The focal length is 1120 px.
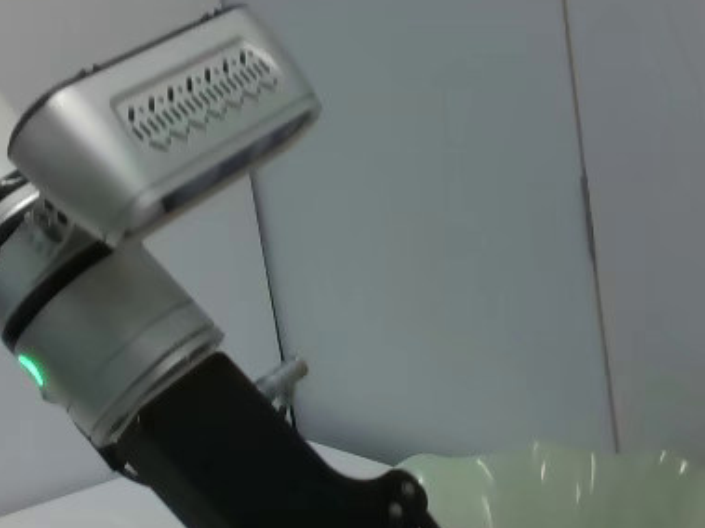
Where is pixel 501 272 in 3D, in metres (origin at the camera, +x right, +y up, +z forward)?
(0.092, -0.005, 0.703)

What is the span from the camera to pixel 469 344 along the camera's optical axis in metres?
0.75

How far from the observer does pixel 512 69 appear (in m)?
0.65

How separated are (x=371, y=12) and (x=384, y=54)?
30 mm

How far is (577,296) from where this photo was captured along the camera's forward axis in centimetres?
65.1

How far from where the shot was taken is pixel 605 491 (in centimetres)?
62.4

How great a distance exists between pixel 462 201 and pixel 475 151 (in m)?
0.04

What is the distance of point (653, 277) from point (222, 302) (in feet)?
1.40

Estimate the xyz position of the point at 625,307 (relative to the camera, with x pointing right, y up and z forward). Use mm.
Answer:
(148, -24, 622)

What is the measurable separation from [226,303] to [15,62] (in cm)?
25.4

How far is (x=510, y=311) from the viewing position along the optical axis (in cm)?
70.3

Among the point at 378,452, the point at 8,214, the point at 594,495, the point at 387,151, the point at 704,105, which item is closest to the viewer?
the point at 8,214

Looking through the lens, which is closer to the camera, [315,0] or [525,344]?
[525,344]

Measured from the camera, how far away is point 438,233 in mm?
747

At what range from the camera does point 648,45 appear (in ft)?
1.87

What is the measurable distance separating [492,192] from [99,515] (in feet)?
1.23

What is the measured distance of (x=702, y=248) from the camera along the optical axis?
570 millimetres

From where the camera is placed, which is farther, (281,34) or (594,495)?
(281,34)

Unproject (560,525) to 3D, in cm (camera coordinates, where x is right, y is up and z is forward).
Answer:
(11.6, -14.6, 63.1)

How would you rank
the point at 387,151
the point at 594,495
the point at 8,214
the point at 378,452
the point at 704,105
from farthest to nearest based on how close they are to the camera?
the point at 378,452 → the point at 387,151 → the point at 594,495 → the point at 704,105 → the point at 8,214

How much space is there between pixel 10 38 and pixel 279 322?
1.038 ft

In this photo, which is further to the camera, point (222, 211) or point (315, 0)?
point (222, 211)

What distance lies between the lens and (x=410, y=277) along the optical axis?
0.79 meters
